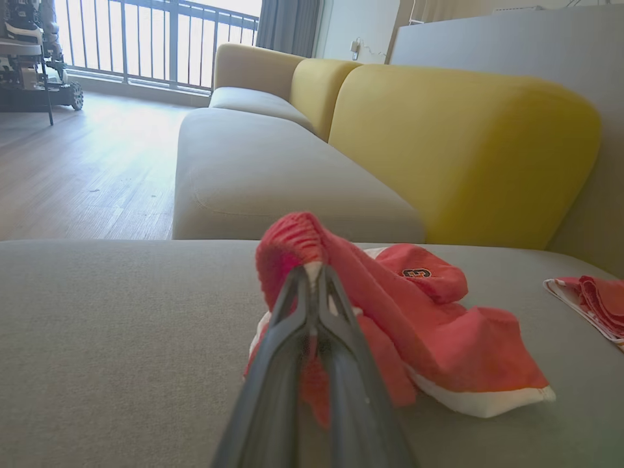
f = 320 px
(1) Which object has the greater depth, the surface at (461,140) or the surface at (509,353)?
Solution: The surface at (461,140)
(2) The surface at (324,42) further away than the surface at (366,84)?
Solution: Yes
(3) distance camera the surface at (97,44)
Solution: 10.6ft
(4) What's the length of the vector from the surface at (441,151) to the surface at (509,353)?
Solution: 2.2ft
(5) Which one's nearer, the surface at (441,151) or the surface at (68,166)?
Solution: The surface at (441,151)
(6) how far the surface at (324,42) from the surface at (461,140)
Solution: 9.3ft
